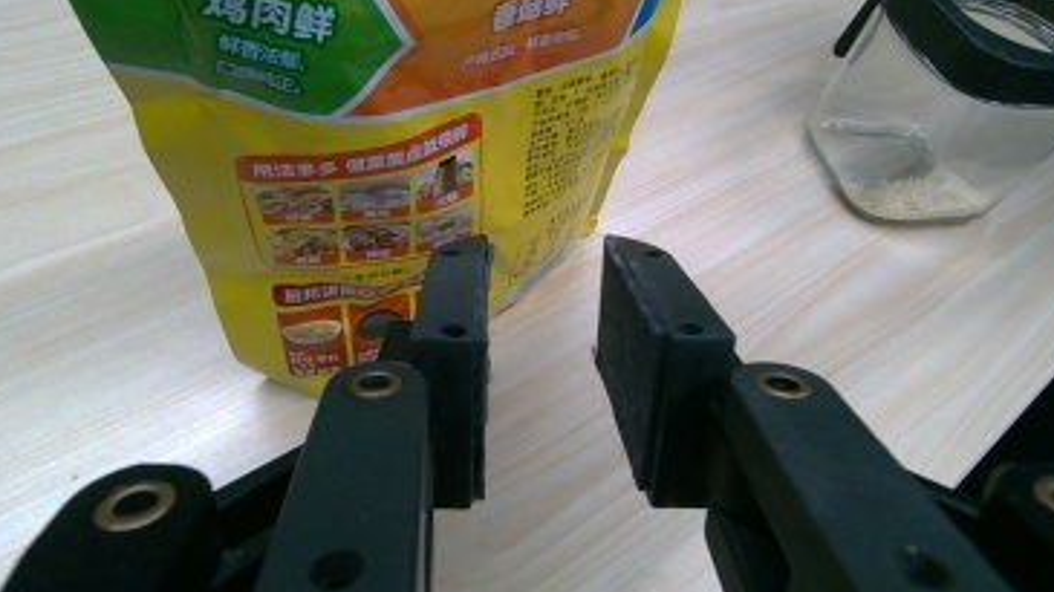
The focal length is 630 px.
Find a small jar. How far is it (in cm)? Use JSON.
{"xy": [974, 76], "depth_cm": 22.4}
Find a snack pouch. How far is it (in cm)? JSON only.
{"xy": [385, 93], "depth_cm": 11.3}
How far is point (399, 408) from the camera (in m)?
0.07
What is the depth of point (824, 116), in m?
0.29
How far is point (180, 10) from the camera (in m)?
0.09
